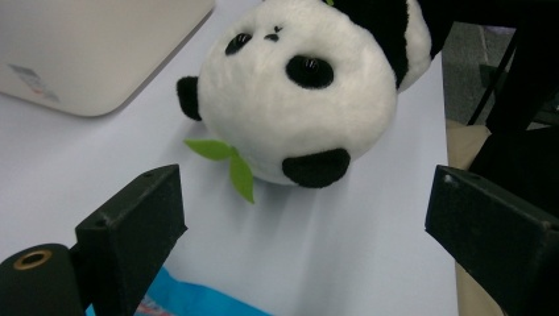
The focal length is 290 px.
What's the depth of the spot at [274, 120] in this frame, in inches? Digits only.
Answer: 6.4
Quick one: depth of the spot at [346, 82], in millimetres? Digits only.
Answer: 164
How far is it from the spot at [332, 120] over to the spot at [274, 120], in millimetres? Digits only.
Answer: 33
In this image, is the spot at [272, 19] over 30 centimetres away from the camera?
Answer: no
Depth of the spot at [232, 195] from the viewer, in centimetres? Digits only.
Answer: 22.6
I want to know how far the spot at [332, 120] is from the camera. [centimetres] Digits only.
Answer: 16.4
